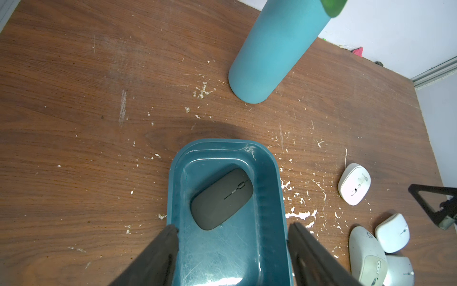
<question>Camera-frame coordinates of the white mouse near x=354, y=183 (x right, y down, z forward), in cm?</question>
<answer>(27.7, 8.7, 35.6)</answer>
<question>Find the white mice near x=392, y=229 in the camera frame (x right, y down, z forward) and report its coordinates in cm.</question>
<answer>(37.2, 19.0, 36.5)</answer>
